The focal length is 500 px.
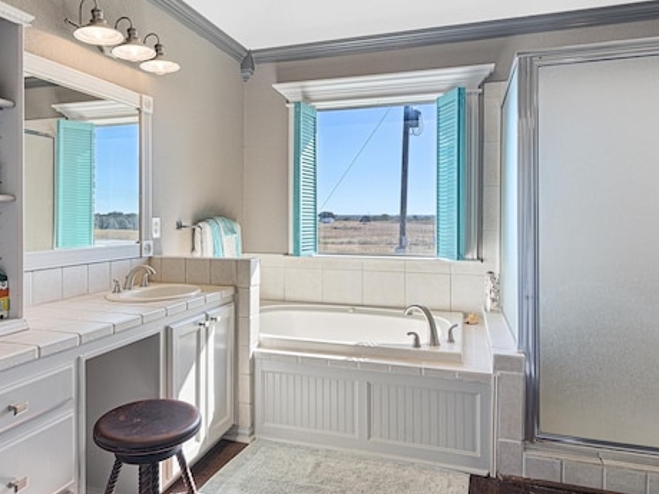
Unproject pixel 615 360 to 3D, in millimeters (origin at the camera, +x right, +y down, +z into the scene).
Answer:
(1276, 502, 2385)

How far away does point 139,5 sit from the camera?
2637 millimetres

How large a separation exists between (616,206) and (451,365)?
1046 mm

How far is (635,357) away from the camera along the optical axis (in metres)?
2.36

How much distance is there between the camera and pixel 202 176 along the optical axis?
11.1ft

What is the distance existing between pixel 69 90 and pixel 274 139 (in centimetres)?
185

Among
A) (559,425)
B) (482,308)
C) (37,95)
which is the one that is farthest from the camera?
(482,308)

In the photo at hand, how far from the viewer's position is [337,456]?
2633mm

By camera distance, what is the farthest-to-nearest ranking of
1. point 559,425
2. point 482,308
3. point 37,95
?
point 482,308 > point 559,425 > point 37,95

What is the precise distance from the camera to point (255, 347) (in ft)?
9.13

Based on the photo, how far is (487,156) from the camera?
3.50 meters

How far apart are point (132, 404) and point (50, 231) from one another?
0.89 meters

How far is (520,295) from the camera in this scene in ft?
8.32

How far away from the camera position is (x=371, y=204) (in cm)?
388

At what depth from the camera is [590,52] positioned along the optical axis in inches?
90.7

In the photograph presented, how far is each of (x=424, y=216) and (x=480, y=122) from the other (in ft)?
2.54

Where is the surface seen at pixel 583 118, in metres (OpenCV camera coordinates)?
(1.16, -0.60, 2.35)

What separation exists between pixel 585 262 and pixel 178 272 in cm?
205

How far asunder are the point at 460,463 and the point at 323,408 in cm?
70

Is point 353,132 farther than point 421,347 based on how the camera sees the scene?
Yes

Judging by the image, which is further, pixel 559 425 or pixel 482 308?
pixel 482 308

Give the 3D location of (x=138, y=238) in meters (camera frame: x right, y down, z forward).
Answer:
(-1.08, -0.05, 2.75)
